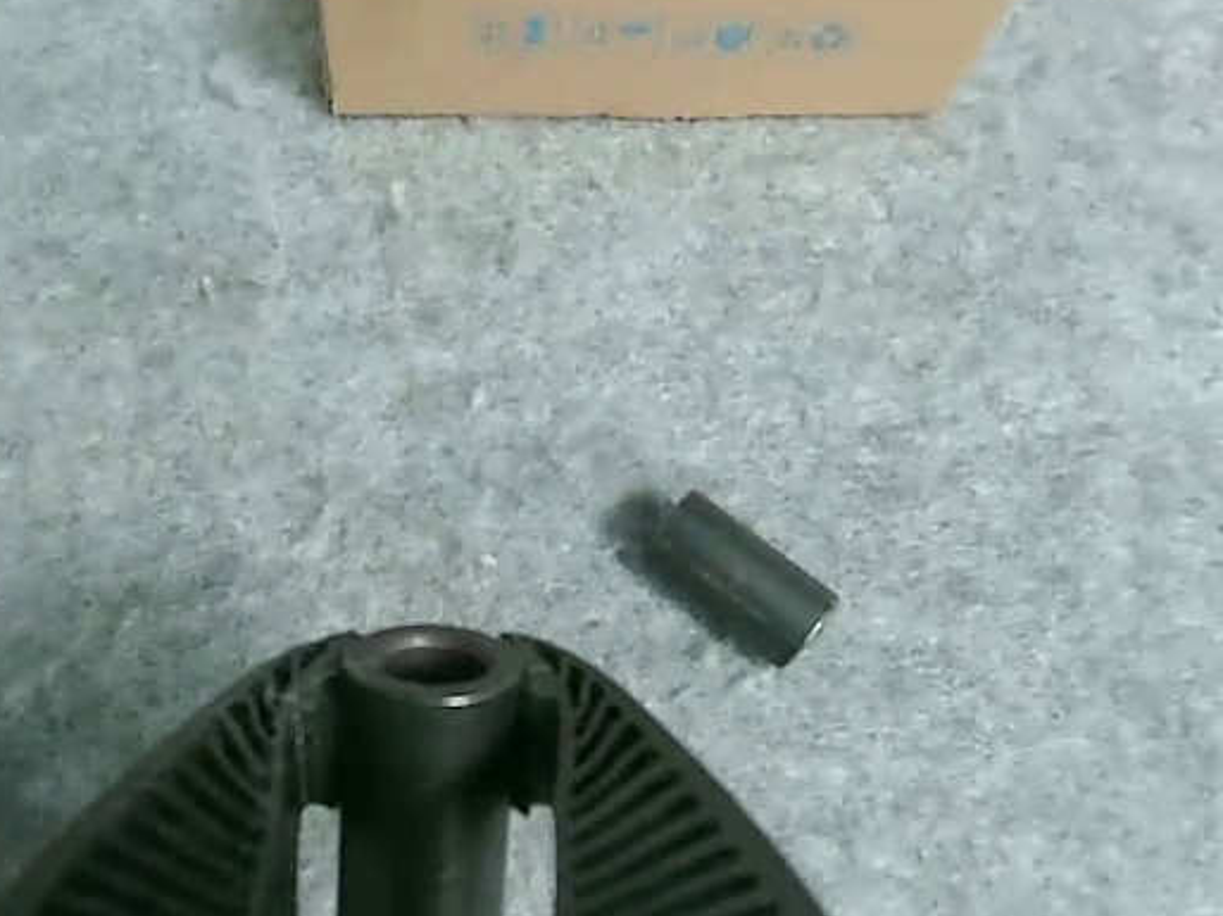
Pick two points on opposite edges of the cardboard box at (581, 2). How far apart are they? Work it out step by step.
Actual span ~ 15.0 cm
Opposite edges: (320, 2), (1007, 2)
Span in pixels = 1007 - 320 = 687 px
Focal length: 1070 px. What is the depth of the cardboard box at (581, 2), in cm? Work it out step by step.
Depth = focal length * actual span / span in pixels = 1070 * 15.0 / 687 = 23.4 cm
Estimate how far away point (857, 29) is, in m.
0.241
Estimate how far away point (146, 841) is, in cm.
9.0
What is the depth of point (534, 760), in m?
0.118
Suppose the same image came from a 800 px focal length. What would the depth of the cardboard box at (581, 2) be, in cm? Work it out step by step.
Depth = focal length * actual span / span in pixels = 800 * 15.0 / 687 = 17.5 cm
